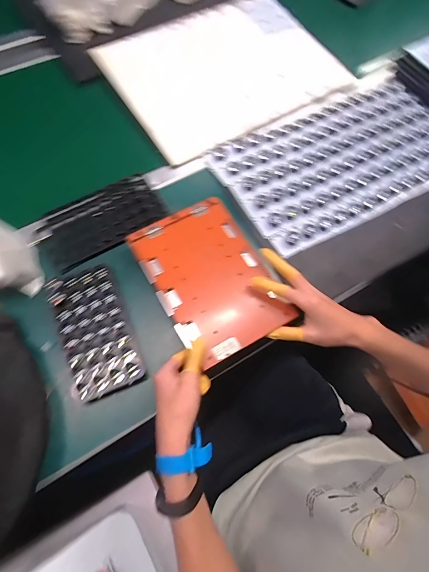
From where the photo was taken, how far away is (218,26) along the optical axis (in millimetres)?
781

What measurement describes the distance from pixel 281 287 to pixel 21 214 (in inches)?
23.63

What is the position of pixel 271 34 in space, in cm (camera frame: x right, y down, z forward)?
(13.8, -61.4, 77.5)

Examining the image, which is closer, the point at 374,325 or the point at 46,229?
the point at 374,325

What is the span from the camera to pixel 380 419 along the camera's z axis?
92.6 cm

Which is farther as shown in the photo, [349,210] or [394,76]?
[394,76]

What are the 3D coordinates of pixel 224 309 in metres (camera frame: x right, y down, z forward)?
(0.015, 0.035, 0.472)

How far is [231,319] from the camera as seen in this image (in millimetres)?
464

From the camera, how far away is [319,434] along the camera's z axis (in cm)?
55.4

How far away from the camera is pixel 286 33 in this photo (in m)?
0.760

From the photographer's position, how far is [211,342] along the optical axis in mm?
447

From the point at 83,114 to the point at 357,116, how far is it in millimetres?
580

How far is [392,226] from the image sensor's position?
0.580 meters

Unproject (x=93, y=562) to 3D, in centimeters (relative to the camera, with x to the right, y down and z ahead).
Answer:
(-16.9, 38.7, 44.4)

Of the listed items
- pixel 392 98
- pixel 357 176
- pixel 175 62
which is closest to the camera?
pixel 357 176

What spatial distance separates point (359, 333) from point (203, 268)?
0.804ft

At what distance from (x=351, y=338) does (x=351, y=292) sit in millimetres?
115

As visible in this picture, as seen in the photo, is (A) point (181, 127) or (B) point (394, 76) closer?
(B) point (394, 76)

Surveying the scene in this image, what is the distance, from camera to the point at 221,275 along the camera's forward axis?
19.39 inches

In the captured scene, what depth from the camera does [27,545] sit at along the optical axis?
530mm

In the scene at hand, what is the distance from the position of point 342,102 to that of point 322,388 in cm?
59.4

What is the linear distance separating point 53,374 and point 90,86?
58.9cm

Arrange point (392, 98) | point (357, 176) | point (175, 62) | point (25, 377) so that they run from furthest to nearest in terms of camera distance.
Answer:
point (175, 62) → point (392, 98) → point (357, 176) → point (25, 377)
